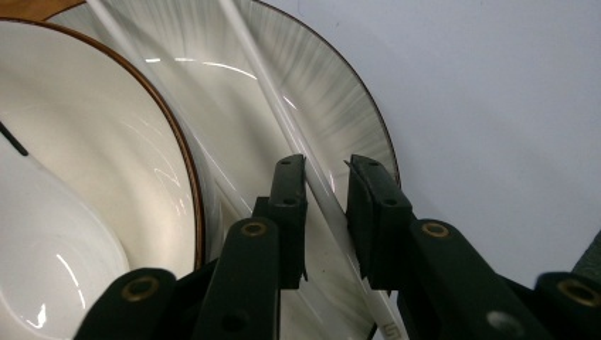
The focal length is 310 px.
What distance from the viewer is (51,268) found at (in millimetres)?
108

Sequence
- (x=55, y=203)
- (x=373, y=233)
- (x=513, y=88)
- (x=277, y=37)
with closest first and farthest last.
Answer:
(x=373, y=233), (x=55, y=203), (x=277, y=37), (x=513, y=88)

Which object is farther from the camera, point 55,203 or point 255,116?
point 255,116

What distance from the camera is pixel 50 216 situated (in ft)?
0.34

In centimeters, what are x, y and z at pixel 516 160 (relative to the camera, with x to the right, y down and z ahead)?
(10.4, -0.4, 14.7)

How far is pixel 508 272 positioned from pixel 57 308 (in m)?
0.18

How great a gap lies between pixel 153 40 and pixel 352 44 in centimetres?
9.5

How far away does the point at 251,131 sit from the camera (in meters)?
0.14

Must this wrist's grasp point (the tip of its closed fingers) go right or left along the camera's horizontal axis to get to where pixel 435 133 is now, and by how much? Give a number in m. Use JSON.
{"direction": "right", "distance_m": 0.057}

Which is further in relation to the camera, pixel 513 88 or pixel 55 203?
pixel 513 88

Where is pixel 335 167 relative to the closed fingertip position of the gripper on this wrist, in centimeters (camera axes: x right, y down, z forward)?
(0.4, -0.7, 0.1)

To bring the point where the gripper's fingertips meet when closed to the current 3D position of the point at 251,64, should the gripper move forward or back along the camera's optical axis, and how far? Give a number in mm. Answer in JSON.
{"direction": "forward", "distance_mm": 23}

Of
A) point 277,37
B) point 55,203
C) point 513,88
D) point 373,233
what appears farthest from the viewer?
point 513,88

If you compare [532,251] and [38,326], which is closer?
[38,326]

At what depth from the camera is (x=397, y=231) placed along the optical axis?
0.246 feet

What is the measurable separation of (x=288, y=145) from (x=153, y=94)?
6.0cm

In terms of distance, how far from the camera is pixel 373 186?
8.3 cm

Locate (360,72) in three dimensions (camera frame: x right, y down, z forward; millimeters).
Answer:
(30, -48, 154)

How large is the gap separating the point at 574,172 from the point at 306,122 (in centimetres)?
13.1

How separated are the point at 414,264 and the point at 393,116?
97 millimetres

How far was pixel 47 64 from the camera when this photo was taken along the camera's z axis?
8.8cm

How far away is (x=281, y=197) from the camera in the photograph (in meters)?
0.08

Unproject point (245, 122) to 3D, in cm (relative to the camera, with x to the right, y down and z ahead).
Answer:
(-2.4, -2.1, 13.7)

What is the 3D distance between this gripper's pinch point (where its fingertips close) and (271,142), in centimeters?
3.6

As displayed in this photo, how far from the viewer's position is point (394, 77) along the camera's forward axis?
15.4 cm

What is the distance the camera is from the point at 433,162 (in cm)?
14.6
